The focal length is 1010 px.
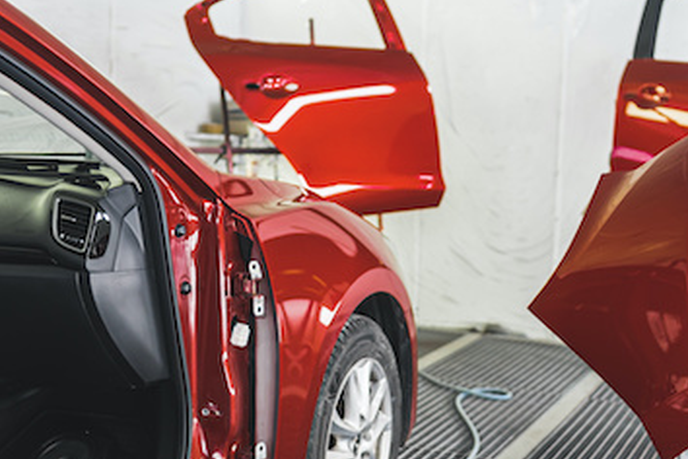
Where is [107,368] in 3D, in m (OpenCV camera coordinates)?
(-0.53, 0.31, 2.28)

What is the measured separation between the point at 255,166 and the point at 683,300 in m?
4.77

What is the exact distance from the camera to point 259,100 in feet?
12.6

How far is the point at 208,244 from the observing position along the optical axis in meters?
2.13

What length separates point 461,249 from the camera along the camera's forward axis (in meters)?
6.20

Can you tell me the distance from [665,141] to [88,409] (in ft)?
9.04

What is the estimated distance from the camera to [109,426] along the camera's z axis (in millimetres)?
2536

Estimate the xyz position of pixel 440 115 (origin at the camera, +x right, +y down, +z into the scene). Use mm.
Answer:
(590, -693, 6185)

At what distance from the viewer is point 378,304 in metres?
2.85

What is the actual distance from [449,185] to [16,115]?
298cm

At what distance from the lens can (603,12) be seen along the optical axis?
5737 millimetres

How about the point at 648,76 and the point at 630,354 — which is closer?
the point at 630,354

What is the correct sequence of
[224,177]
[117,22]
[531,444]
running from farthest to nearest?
[117,22], [531,444], [224,177]

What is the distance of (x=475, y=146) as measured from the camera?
6126 mm

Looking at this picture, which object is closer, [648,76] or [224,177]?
[224,177]

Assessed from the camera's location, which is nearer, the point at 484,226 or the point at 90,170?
the point at 90,170

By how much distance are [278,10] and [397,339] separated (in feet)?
13.0

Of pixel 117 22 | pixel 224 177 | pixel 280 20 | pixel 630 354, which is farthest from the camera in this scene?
pixel 280 20

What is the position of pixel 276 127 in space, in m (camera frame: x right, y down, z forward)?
(-0.25, -0.38, 3.85)

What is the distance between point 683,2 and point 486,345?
2170 millimetres

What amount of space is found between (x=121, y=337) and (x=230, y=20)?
4665 mm

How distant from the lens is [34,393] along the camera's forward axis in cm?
261

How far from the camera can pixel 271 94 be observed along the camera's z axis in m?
3.85
